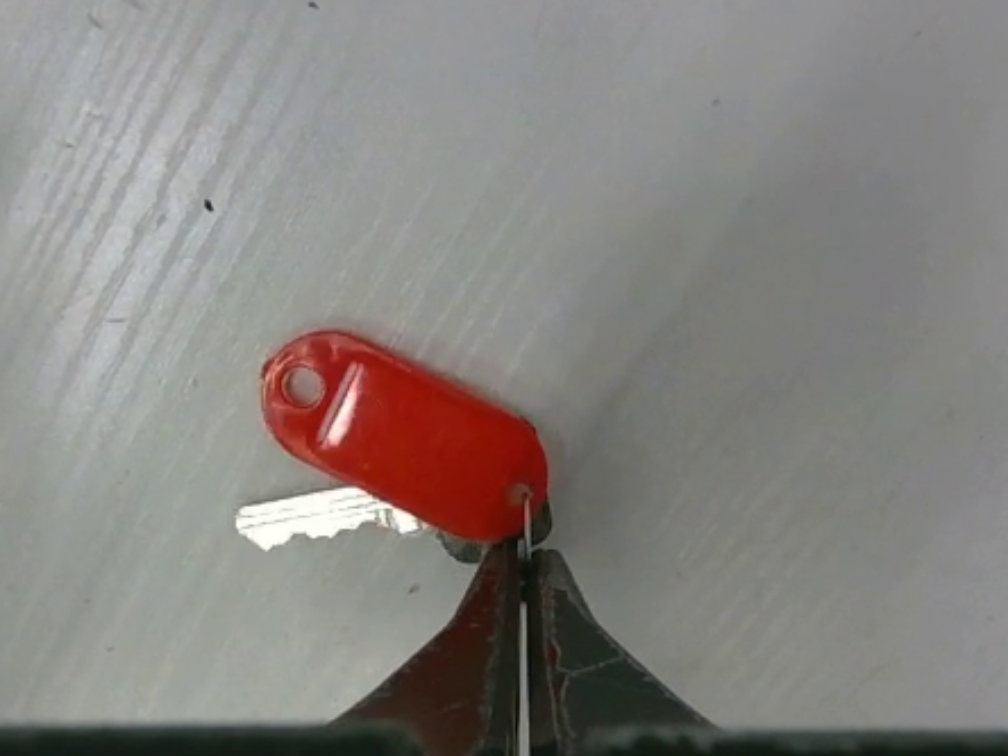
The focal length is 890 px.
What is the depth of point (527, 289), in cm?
14.3
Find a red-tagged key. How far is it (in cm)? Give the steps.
Location: (389, 427)
Endpoints: (267, 366), (541, 503)
Apparent span = sqrt((541 - 267)**2 + (503 - 366)**2) = 306 px
True span ~ 4.9 cm
Distance from the camera = focal length * true span / apparent span = 890 * 4.9 / 306 = 14.3 cm
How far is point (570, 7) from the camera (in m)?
0.13
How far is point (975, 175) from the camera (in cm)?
14.5
